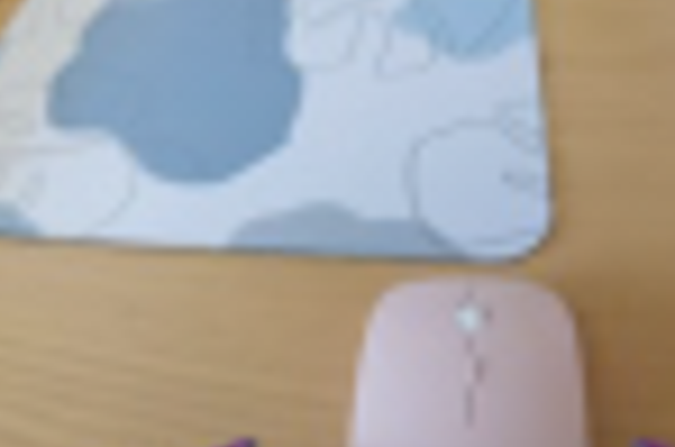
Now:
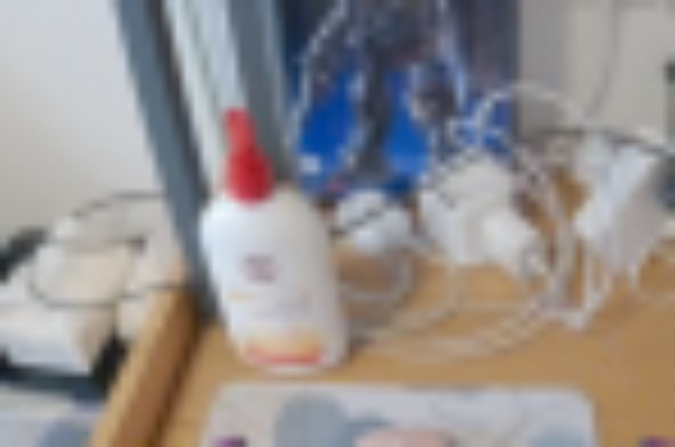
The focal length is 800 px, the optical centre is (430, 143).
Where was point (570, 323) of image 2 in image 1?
out of view
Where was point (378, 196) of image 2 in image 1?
out of view
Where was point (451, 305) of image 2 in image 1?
out of view
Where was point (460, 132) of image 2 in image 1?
out of view
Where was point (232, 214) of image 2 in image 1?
out of view
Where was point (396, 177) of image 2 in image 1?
out of view
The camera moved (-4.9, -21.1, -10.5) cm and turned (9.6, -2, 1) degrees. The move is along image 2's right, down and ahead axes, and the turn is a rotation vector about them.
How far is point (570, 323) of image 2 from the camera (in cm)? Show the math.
Same point in image 1: out of view, so can't triangulate
Depth by eye ≈ 58.4 cm
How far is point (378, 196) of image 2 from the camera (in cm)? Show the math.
Same point in image 1: out of view, so can't triangulate
Depth by eye ≈ 69.4 cm
